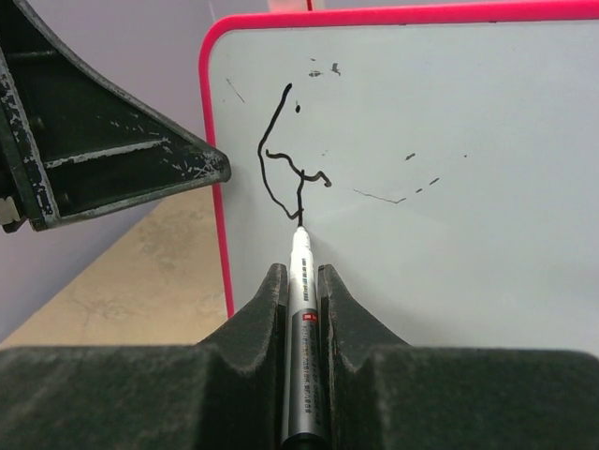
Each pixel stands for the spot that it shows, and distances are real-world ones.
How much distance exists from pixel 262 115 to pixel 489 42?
101 mm

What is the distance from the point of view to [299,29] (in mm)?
169

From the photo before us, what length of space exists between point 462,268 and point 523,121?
2.46 inches

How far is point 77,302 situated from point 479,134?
49.5 cm

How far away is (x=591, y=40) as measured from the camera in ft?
0.393

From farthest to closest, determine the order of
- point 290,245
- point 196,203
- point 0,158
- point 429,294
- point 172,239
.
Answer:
point 196,203
point 172,239
point 290,245
point 429,294
point 0,158

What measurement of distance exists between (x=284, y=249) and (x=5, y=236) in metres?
0.417

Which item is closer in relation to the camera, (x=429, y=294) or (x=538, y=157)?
(x=538, y=157)

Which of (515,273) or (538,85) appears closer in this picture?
(538,85)

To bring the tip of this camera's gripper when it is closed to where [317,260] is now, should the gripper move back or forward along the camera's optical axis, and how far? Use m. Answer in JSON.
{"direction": "forward", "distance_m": 0.060}

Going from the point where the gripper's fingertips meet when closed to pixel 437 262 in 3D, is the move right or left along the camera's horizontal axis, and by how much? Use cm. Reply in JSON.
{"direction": "right", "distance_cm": 5.8}

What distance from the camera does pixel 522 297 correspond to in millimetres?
158

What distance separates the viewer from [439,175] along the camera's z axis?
159mm

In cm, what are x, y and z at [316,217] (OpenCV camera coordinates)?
(0.9, -0.3, 19.9)

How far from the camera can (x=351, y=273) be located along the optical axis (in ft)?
0.654

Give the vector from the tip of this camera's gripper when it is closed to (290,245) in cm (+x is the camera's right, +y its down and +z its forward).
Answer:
(-0.6, -1.8, 6.6)

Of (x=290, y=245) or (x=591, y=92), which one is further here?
(x=290, y=245)

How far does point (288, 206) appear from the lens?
0.205 metres

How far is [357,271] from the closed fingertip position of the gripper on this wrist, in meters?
0.056

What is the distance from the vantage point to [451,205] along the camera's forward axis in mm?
161

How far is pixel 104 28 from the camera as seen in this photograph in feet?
1.703

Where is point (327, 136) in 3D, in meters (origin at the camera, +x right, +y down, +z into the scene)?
(0.012, -0.039, 0.180)

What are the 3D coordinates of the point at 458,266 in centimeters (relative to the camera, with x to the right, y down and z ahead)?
(6.6, 1.7, 16.8)

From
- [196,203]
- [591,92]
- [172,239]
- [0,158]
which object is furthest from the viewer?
[196,203]

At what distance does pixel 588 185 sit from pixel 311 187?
0.110m

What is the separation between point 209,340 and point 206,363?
5.2 centimetres

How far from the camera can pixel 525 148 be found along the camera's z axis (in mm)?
139
